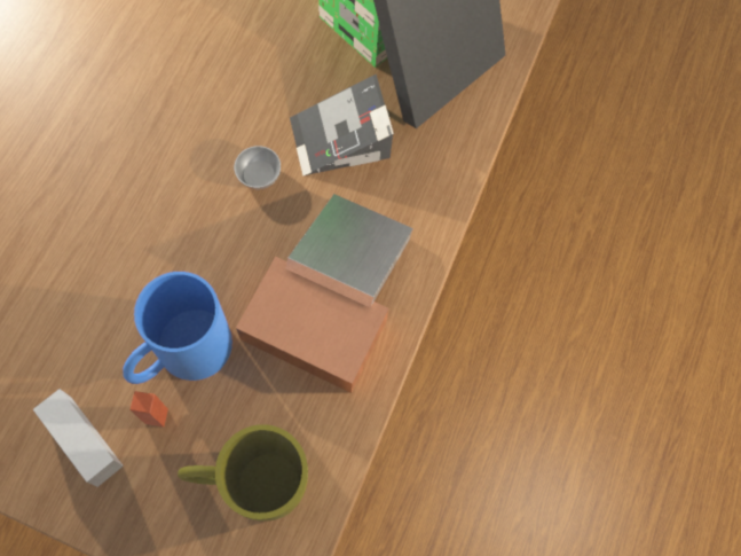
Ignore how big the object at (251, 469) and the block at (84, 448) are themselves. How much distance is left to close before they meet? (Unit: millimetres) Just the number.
68
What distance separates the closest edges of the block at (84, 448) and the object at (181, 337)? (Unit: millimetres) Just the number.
56
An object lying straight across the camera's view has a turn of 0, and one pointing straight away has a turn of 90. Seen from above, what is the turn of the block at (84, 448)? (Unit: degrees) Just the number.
48
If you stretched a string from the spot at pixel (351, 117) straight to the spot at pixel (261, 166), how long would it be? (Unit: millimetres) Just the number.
115
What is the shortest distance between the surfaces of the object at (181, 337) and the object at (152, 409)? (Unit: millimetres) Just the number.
12
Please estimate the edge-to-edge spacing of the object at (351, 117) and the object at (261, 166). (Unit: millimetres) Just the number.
28
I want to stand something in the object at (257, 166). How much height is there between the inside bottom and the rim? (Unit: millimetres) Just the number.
19
